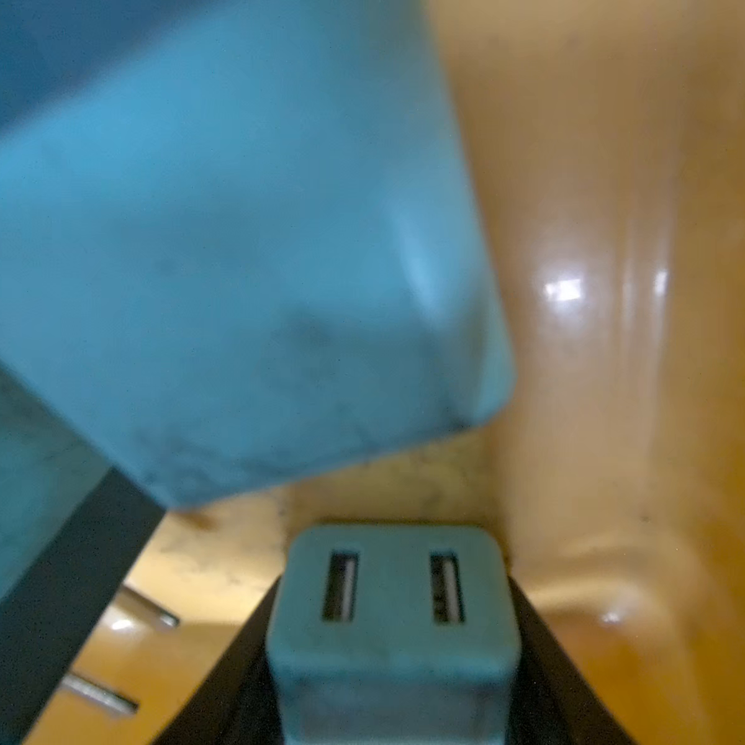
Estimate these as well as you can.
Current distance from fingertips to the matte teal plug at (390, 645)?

approximately 1.0 in

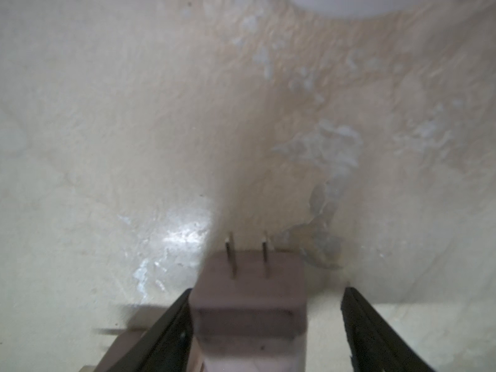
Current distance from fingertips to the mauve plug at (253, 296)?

approximately 1.1 in

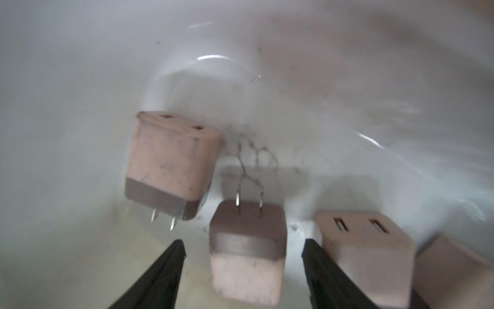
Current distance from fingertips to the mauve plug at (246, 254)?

approximately 0.3 in

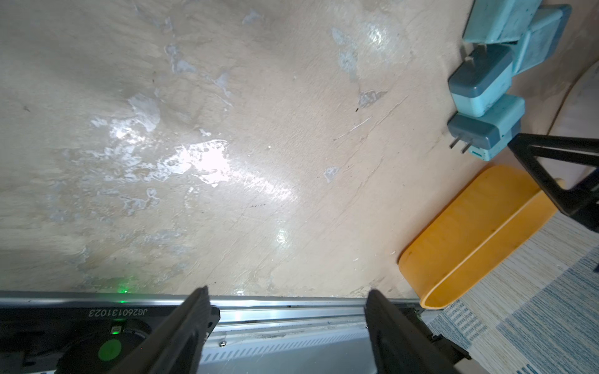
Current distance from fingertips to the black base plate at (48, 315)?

approximately 8.2 in

